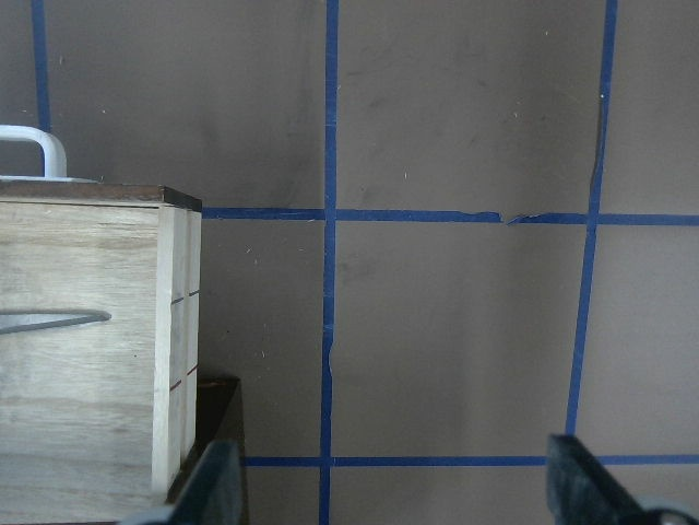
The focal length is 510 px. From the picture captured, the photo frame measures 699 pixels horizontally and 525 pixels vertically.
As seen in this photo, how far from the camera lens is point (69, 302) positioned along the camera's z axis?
34.0 cm

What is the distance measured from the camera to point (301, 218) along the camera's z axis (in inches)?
17.72

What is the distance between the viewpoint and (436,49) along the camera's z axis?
0.428m

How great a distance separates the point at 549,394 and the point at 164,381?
14.19 inches

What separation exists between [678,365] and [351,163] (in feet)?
1.212

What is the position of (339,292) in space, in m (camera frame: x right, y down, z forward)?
(-0.011, 0.026, 0.463)

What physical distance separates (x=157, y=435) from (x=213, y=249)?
19.0cm

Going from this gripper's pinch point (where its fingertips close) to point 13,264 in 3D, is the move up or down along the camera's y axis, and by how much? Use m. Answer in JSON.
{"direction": "up", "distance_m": 0.058}

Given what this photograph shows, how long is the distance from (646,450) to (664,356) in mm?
98

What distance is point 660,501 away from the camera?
511 millimetres

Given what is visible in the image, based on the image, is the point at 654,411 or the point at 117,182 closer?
the point at 117,182

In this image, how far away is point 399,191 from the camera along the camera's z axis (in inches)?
17.66

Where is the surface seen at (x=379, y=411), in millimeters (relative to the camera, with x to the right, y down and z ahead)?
(27, 141, 485)

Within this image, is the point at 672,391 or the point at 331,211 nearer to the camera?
the point at 331,211

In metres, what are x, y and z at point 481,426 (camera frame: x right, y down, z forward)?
(0.126, 0.156, 0.491)

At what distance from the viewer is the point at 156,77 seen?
0.425 meters

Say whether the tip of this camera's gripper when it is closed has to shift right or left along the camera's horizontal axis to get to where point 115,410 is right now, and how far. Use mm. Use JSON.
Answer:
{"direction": "left", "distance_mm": 173}

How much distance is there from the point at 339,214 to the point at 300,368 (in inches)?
5.80

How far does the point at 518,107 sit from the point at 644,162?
126mm

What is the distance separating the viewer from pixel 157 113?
1.411 feet

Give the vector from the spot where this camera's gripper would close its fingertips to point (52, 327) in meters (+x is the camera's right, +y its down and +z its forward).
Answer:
(-0.213, -0.015, 0.180)

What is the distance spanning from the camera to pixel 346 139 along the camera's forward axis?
439mm

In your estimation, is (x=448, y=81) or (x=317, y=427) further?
(x=317, y=427)

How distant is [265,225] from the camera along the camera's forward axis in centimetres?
45.0

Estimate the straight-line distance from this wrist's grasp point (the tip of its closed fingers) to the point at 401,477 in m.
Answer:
0.371

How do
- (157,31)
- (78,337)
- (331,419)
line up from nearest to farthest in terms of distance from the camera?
(78,337)
(157,31)
(331,419)

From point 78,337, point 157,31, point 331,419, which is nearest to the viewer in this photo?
point 78,337
